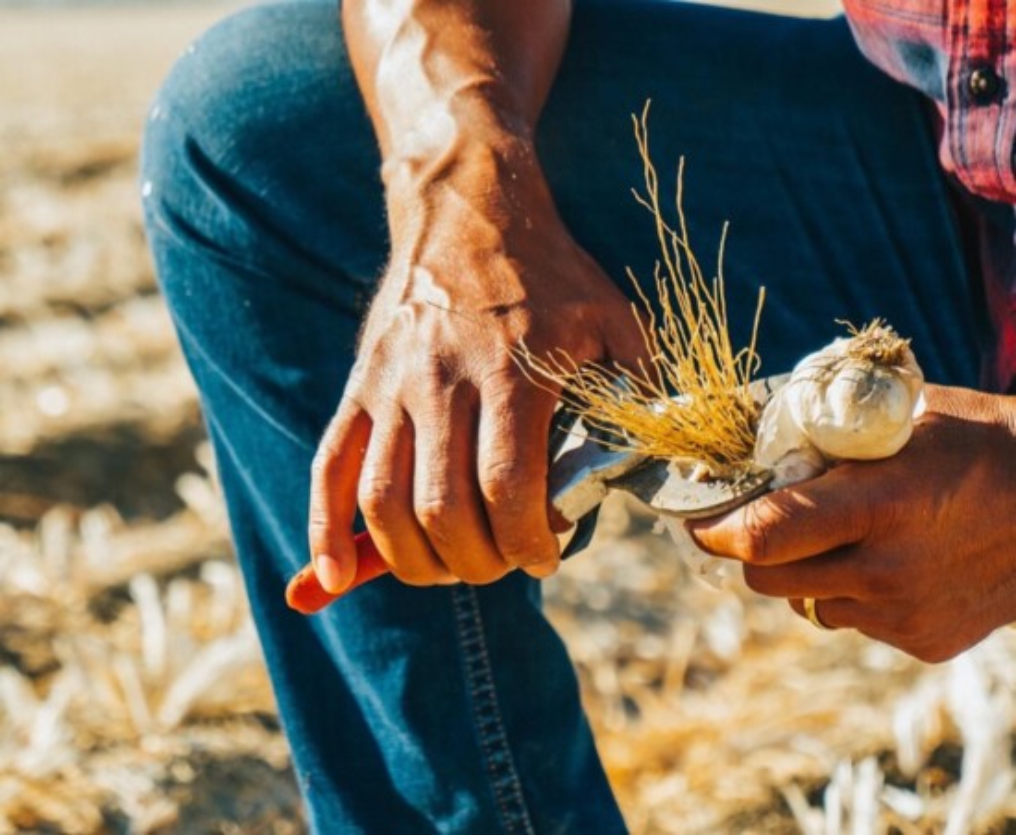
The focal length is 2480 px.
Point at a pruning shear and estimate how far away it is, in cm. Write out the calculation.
Position in the image: (582, 494)
Opposite edges: (287, 586), (786, 379)
Apparent span = √((786 − 287)² + (586 − 379)²) = 540 px
Physical span ≈ 20.2 cm
Distance = focal length × physical span ÷ apparent span = 2480 × 20.2 ÷ 540 = 92.8 cm
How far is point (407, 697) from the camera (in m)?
1.090
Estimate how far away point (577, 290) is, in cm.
99.4
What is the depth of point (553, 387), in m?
0.952
